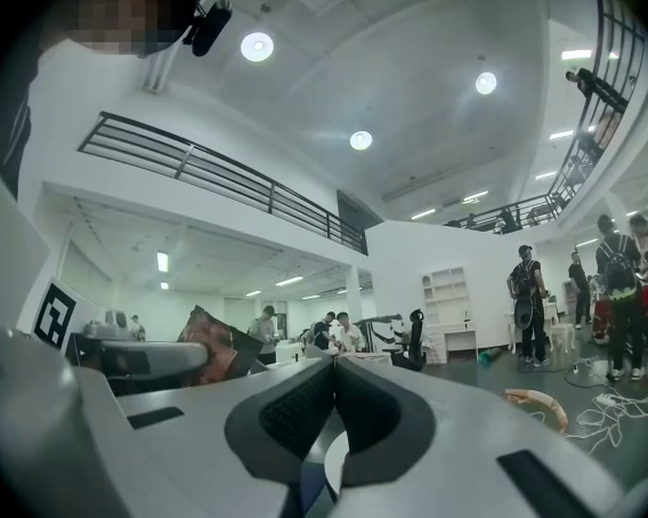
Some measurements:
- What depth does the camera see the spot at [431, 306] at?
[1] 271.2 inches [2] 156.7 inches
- [2]
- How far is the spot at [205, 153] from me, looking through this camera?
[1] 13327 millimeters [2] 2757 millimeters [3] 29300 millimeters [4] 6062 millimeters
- [2]
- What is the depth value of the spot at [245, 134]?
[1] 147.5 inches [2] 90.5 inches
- [1]
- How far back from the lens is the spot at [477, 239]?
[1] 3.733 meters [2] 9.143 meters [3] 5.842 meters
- [1]
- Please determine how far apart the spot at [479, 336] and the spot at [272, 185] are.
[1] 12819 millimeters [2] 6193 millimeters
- [2]
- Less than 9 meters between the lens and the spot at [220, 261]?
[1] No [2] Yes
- [2]
